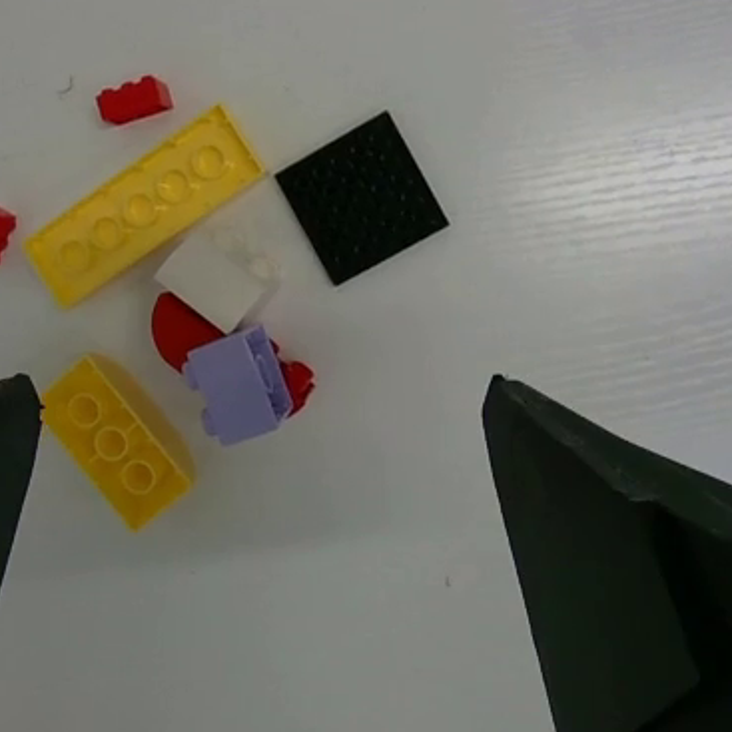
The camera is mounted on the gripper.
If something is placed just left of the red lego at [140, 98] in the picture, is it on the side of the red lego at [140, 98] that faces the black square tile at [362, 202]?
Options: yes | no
no
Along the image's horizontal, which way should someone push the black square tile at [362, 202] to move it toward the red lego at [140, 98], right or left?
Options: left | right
left
